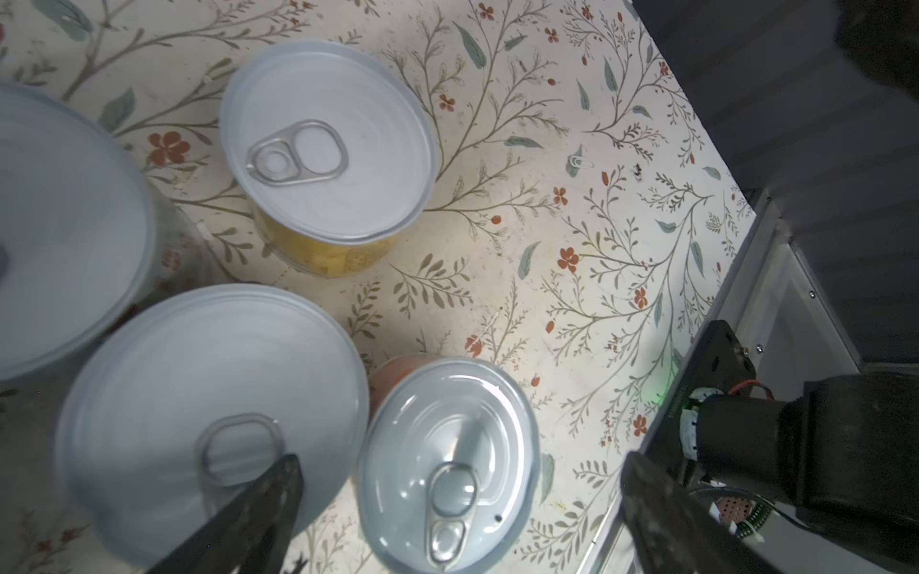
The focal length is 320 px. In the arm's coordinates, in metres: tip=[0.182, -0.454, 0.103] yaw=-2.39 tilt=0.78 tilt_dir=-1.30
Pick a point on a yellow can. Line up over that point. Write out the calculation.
Yellow can: pixel (327, 140)
Spot straight below the gripper: (425, 450)
Error right in the picture ≈ -0.042 m
Error up in the picture ≈ 0.105 m
Picture right, in the arm's axes = (cos(yaw), sin(yaw)) = (cos(-2.39), sin(-2.39)) = (-0.731, -0.683)
Picture up, in the arm's axes = (-sin(yaw), cos(yaw)) = (0.683, -0.731)
Move = error right × picture right + error up × picture up = -0.042 × (-0.731, -0.683) + 0.105 × (0.683, -0.731) = (0.102, -0.048) m
Target = tip + move = (0.182, -0.454) + (0.102, -0.048) = (0.284, -0.502) m
Length of the move = √(0.102² + (-0.048)²) = 0.113 m
Lined up before the move (within 0.02 m)? 0.113 ≥ 0.02, so no
